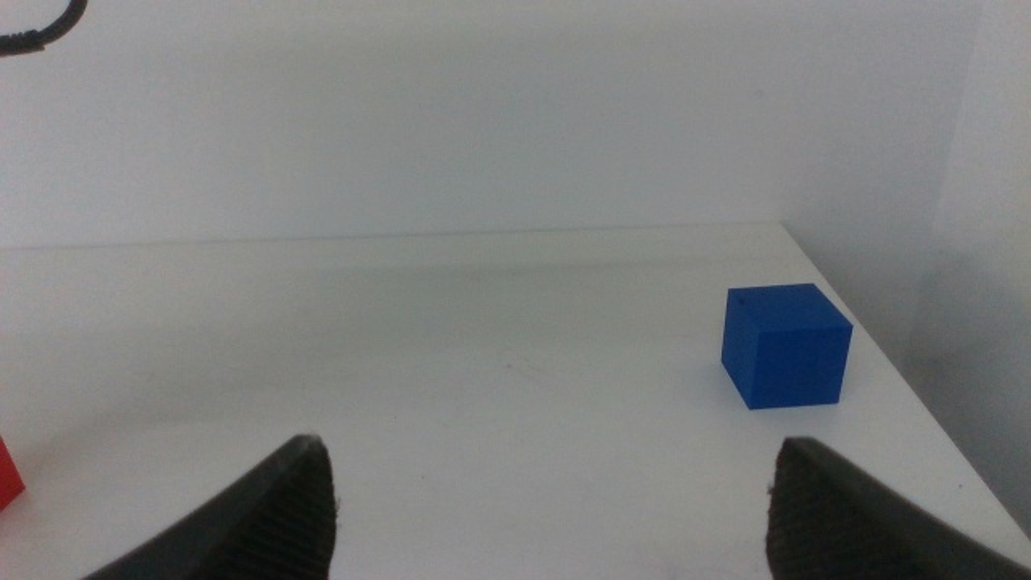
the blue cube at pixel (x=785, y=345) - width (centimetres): 6.9
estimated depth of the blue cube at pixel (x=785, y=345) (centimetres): 37.9
